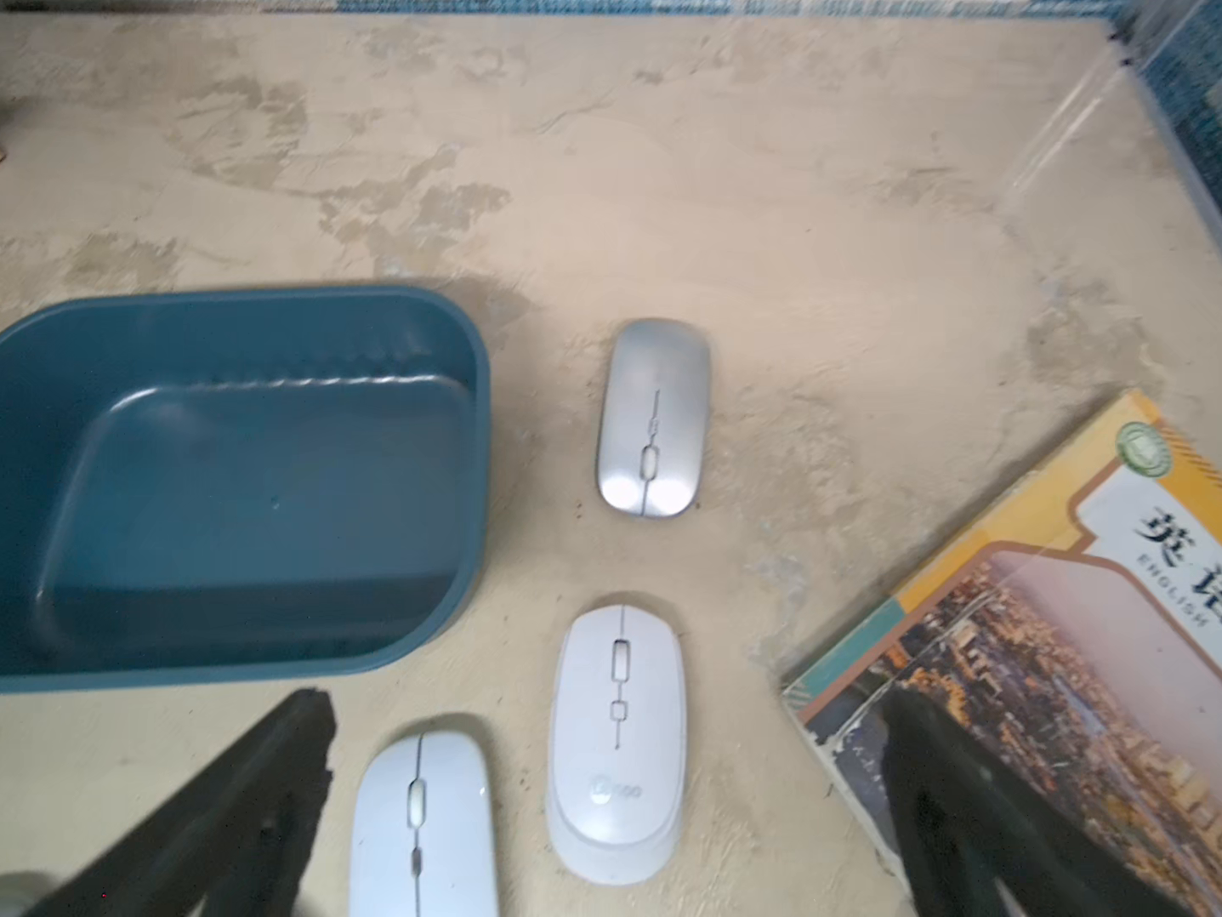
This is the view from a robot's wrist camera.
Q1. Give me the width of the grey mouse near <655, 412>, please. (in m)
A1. About 0.055 m

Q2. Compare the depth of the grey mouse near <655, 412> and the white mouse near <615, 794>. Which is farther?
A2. The grey mouse

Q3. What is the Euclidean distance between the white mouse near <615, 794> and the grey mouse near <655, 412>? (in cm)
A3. About 16.2 cm

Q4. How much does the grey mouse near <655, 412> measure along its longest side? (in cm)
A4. About 10.7 cm

